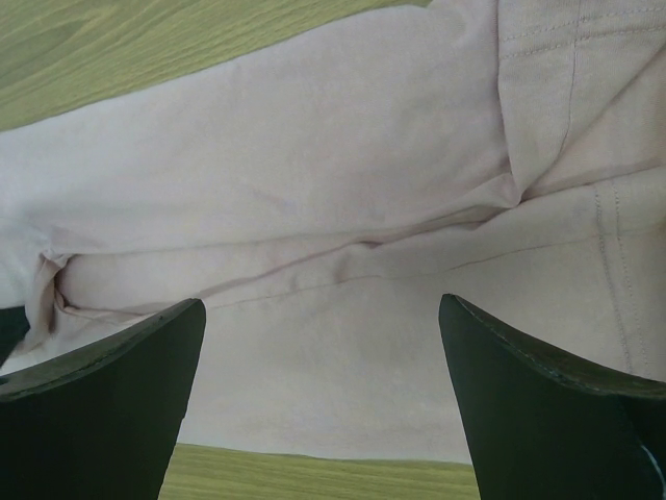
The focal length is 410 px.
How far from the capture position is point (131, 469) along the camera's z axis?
0.096m

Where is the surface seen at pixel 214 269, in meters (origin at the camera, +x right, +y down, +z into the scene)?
(-0.076, 0.010, 0.261)

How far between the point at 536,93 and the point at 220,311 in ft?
0.703

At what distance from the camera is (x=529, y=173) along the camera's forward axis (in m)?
0.179

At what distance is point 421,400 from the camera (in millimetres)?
227

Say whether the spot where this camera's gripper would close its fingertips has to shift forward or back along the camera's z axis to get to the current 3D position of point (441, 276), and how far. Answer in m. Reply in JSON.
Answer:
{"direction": "forward", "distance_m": 0.057}

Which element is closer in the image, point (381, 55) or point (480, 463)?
point (480, 463)

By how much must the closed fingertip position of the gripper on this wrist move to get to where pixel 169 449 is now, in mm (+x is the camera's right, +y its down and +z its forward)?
(-43, 37, -32)

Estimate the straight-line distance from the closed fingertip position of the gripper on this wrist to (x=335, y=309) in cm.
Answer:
8.7

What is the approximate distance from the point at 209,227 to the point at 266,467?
17.1 centimetres

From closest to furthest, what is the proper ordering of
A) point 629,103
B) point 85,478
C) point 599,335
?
point 85,478 → point 629,103 → point 599,335

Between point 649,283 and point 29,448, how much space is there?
0.698 feet

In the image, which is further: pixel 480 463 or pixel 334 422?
pixel 334 422

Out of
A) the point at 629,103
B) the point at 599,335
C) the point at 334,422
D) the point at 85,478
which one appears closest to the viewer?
the point at 85,478

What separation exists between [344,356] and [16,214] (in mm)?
288

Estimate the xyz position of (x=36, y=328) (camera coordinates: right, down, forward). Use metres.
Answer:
(-0.240, 0.061, 0.327)

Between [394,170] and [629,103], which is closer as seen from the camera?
[629,103]

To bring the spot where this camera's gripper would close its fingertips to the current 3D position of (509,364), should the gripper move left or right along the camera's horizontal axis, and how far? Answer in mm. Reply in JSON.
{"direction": "right", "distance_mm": 44}

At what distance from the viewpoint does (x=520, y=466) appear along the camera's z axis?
0.281ft

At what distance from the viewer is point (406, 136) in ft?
0.645

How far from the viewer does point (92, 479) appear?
0.081 m

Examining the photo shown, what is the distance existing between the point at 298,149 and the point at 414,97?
0.216ft

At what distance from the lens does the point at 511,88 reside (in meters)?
0.174

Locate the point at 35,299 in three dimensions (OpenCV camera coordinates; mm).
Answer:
(-242, 38, 329)

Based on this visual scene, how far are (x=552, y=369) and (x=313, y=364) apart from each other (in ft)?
0.602

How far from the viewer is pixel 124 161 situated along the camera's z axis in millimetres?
267

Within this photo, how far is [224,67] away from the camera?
22.4cm
